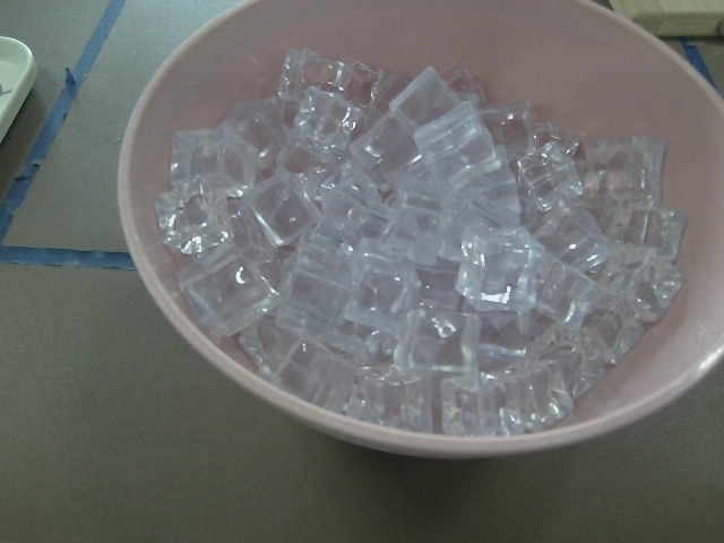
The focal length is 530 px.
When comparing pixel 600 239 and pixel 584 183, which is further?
pixel 584 183

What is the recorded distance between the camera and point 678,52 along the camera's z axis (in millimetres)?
355

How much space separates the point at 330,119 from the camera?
0.22 meters

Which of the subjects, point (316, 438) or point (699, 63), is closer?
point (316, 438)

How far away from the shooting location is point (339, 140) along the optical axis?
0.720 feet

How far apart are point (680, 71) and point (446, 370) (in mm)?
142

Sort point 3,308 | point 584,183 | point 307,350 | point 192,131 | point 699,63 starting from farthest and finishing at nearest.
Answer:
1. point 699,63
2. point 3,308
3. point 584,183
4. point 192,131
5. point 307,350

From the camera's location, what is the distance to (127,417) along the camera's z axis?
21.7 centimetres

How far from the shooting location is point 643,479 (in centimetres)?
20.8

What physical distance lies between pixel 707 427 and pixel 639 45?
0.519 ft

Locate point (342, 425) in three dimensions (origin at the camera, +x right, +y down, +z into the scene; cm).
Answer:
(-0.5, 3.6, 12.4)

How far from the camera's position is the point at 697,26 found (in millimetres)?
359

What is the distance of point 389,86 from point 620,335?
0.14 metres

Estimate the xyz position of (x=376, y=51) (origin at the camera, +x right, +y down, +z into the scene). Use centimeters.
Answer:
(0.6, -10.2, 24.1)

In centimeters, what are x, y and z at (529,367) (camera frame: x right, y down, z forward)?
(5.5, 3.0, 17.2)

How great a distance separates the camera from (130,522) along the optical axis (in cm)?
19.6

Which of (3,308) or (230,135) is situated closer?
(230,135)

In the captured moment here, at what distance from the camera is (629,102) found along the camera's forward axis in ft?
0.70

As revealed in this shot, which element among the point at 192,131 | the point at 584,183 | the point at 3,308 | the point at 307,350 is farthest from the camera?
the point at 3,308

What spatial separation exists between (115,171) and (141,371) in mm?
122

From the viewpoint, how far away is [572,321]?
7.16 inches

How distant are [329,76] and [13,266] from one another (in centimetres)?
17.7

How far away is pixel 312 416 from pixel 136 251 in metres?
0.07
